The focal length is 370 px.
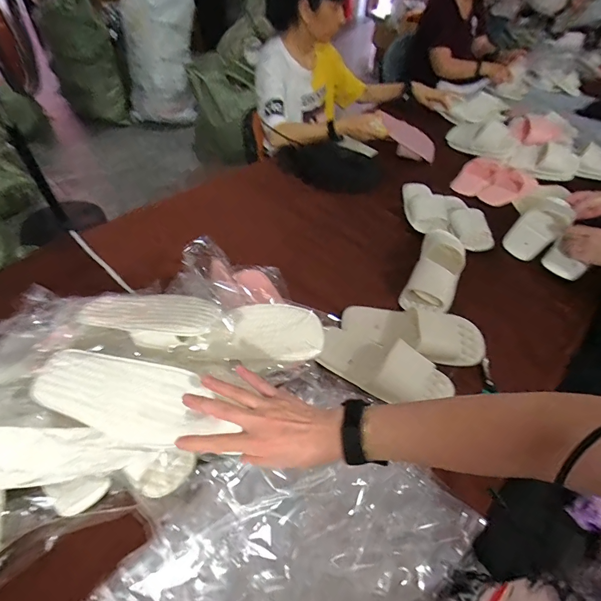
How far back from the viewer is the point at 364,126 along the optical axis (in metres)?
1.170

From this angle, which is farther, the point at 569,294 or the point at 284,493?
the point at 569,294

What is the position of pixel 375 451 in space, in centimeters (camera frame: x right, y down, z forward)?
(8.0, 16.1, 39.7)

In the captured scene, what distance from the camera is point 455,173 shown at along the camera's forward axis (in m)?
1.152

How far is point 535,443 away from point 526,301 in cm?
58.4

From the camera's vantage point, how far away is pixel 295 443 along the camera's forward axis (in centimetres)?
40.2

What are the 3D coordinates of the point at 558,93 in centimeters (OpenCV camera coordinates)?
(144.7, -116.2, 208.6)

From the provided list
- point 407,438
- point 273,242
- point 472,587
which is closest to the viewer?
point 407,438

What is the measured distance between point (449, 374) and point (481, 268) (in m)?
0.299

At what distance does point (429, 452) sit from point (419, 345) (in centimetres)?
37.2

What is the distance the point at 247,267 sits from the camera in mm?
784

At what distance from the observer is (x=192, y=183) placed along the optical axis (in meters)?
2.074

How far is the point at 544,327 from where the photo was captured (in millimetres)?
795

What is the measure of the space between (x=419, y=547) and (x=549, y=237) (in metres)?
0.793

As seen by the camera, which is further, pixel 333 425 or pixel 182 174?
pixel 182 174

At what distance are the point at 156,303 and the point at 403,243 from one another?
1.947ft

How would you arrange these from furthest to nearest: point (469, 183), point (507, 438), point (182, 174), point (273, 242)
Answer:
point (182, 174)
point (469, 183)
point (273, 242)
point (507, 438)

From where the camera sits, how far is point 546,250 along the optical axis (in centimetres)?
92.2

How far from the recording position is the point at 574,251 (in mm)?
888

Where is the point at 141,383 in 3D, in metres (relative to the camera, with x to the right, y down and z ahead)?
(-0.204, 0.106, 0.476)

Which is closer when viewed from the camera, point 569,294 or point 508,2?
point 569,294

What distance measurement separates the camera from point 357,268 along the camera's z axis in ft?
2.758

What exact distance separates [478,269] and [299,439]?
0.657 metres
